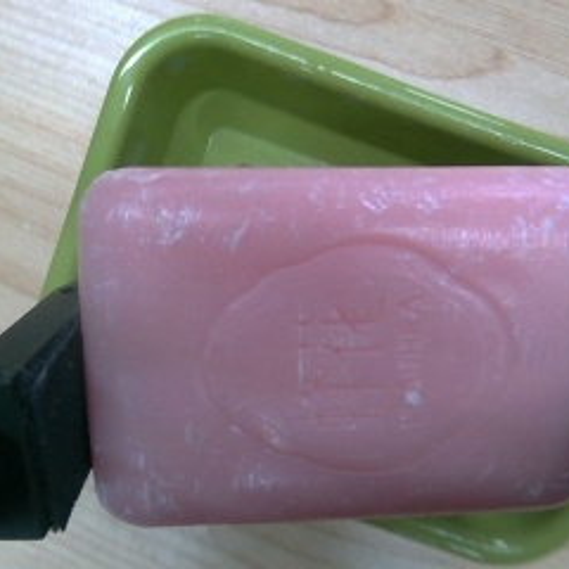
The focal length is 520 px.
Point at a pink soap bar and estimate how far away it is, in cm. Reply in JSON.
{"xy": [344, 318], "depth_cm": 6.5}
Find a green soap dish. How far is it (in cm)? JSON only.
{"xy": [228, 98], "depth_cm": 11.8}
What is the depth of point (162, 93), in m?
0.11
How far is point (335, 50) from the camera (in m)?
0.14
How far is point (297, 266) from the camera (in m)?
0.06
